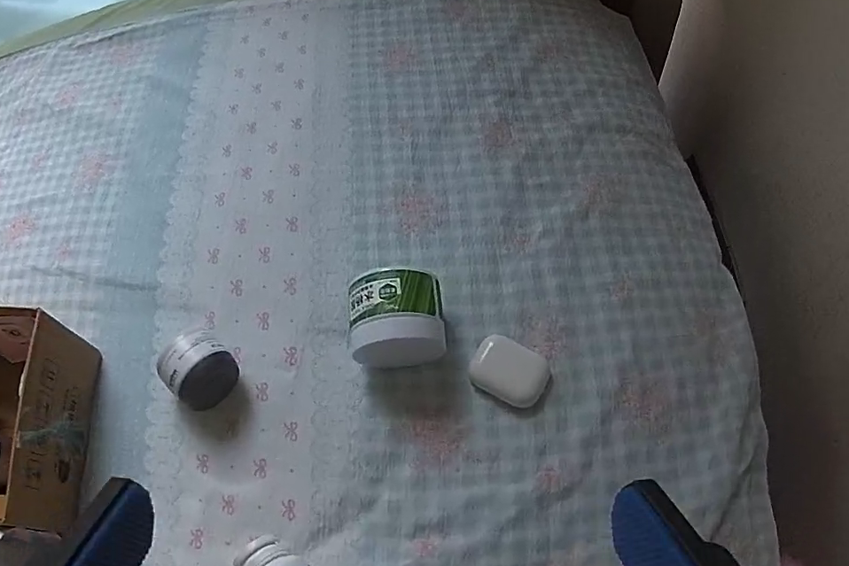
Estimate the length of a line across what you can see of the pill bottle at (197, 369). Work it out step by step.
Real size ~ 5.3 cm
Edge pixels: (173, 394), (223, 344)
Size in pixels = sqrt((223 - 173)**2 + (394 - 344)**2) = 71 px
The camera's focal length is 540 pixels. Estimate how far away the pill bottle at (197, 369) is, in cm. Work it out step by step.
Depth = focal length * real size / size in pixels = 540 * 5.3 / 71 = 40.3 cm
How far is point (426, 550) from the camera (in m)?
0.36
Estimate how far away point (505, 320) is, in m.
0.42
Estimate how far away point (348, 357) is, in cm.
42.8
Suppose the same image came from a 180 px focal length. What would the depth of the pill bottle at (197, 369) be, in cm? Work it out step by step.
Depth = focal length * real size / size in pixels = 180 * 5.3 / 71 = 13.4 cm
